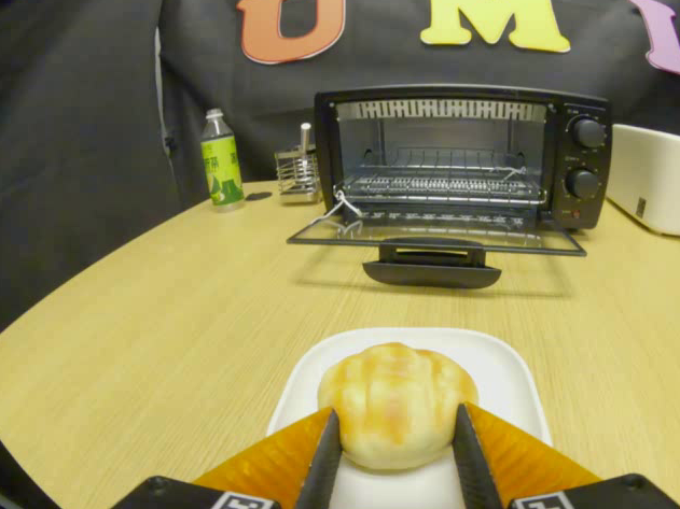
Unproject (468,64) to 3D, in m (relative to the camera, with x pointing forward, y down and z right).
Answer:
(0.627, -0.488, 0.253)

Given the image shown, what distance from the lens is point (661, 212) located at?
0.317m

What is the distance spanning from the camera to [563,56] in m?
0.547

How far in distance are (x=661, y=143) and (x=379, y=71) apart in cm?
59.4

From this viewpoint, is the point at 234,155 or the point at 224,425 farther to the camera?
the point at 234,155

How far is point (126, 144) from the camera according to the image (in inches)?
30.12

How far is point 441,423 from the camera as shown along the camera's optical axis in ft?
0.397

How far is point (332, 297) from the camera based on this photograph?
29.1 centimetres

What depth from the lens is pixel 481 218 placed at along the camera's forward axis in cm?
38.2

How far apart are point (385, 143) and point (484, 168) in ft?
0.582

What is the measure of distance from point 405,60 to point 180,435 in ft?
2.691

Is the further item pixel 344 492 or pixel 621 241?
pixel 621 241

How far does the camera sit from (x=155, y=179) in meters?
0.863

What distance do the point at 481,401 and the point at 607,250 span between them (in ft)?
0.918

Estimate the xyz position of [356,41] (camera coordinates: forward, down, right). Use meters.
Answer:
(0.671, -0.565, 0.010)

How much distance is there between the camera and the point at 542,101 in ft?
0.952

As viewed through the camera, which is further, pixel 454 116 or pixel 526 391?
pixel 454 116
